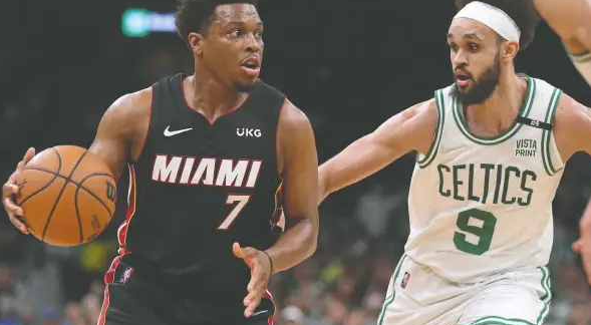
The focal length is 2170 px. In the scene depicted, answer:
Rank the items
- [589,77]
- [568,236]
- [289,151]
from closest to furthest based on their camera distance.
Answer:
[589,77]
[289,151]
[568,236]

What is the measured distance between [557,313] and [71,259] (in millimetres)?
7457

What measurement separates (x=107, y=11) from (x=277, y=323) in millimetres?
9281

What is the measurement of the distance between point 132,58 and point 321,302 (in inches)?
341

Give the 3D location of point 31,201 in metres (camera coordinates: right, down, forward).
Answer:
(-1.12, 0.16, 9.23)

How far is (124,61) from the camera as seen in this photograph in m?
32.5

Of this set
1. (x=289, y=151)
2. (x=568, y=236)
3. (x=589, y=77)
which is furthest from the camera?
(x=568, y=236)

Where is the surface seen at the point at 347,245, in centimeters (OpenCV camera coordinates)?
(69, 109, 2854)

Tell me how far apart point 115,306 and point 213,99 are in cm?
106

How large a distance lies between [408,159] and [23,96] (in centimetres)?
587

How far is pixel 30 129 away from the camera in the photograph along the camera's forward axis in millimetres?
31568

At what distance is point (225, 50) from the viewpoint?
962 cm

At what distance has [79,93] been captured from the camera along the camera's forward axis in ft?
106

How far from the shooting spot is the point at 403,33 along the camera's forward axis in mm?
31787

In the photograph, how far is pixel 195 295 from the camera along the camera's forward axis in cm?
937

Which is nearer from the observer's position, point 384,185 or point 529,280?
point 529,280

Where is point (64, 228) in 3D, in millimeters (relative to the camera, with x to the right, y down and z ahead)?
(-991, 282, 9342)

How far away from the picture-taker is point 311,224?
31.8 feet

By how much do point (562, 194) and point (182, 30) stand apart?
19467mm

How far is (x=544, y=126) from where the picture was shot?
35.3ft

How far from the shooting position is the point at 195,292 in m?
9.37

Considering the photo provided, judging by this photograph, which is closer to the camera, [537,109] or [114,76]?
[537,109]

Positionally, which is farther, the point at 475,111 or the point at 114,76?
the point at 114,76
